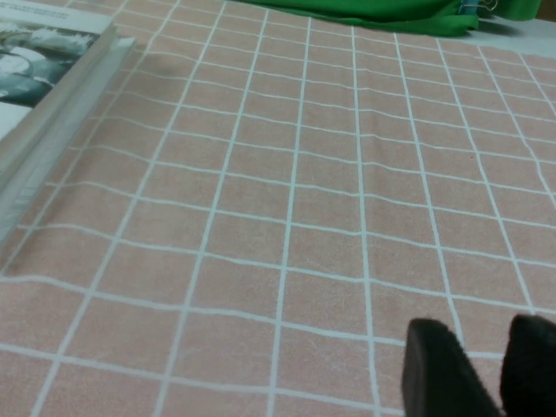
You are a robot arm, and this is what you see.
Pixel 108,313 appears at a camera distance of 0.266 m.
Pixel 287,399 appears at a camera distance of 0.241 m.
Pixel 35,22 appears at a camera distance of 0.425 m.
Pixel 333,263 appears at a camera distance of 0.316 m.
